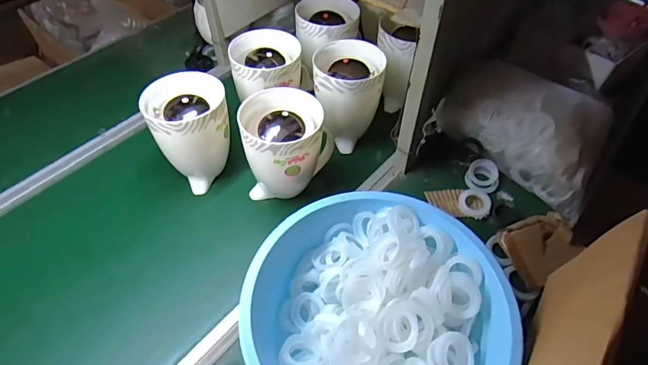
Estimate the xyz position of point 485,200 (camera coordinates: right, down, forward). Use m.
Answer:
(0.328, 0.037, 0.832)

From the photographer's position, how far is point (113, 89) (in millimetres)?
1203

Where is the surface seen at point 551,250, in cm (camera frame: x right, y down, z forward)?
(42.1, 12.6, 75.9)

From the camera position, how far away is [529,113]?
81.8 cm

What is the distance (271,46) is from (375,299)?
0.575 metres

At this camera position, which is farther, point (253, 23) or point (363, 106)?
point (253, 23)

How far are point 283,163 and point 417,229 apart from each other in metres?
0.253

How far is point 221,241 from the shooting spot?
84.7 cm

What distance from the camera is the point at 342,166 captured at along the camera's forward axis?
36.41 inches

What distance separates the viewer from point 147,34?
4.082 ft

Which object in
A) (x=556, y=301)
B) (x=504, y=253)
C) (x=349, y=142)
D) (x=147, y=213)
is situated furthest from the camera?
(x=349, y=142)

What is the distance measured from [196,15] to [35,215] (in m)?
0.647

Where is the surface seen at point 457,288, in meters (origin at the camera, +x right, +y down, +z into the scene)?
(0.193, 0.154, 0.594)

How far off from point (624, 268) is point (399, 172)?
453mm

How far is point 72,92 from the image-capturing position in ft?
3.751

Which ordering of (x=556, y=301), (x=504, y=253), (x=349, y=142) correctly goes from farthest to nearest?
1. (x=349, y=142)
2. (x=504, y=253)
3. (x=556, y=301)

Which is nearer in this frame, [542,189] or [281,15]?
[542,189]

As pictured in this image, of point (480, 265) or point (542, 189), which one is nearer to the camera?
point (480, 265)

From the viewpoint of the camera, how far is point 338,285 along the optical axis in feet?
2.070

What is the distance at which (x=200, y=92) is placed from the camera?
2.630 ft

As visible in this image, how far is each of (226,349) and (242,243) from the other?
0.823 feet

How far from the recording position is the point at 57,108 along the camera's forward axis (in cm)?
112.2

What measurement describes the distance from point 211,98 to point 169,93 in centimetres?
8.1
